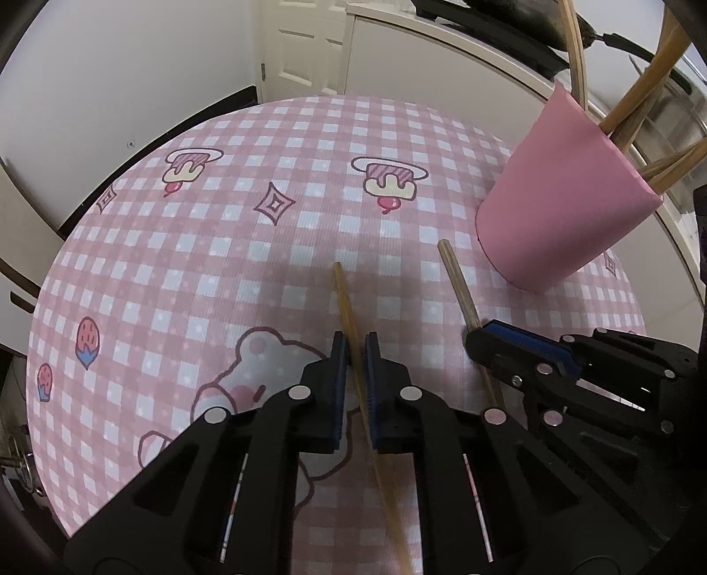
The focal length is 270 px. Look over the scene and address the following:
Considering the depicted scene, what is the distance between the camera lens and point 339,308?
0.133m

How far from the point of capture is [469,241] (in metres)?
0.162

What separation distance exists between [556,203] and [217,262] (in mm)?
175

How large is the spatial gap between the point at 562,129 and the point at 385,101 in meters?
0.188

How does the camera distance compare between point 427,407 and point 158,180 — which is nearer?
point 427,407

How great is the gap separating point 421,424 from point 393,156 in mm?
177

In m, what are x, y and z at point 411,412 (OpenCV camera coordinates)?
(0.016, 0.041, 0.072)

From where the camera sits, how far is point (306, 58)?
0.932 m

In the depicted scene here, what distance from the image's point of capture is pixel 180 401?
10.1cm

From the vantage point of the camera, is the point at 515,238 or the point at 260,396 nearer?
the point at 260,396

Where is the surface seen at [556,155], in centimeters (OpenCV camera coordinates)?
(9.0, -5.3, 9.1)

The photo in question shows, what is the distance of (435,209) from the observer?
169 mm

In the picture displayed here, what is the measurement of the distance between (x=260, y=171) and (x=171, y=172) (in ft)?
0.244

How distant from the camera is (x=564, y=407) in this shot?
0.064m

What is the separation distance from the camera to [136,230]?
13.6 cm

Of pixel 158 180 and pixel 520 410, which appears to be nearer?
pixel 520 410

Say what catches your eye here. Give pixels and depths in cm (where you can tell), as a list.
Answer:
- round worktop (66, 336)
- white door (305, 48): 89.1 cm
- bear drawing (265, 362): 11.7 cm
- darker stick (457, 283): 14.7 cm
- pink cup (561, 208): 9.9 cm
- pink checked cloth (221, 247): 13.9 cm

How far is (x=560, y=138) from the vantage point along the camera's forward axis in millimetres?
85
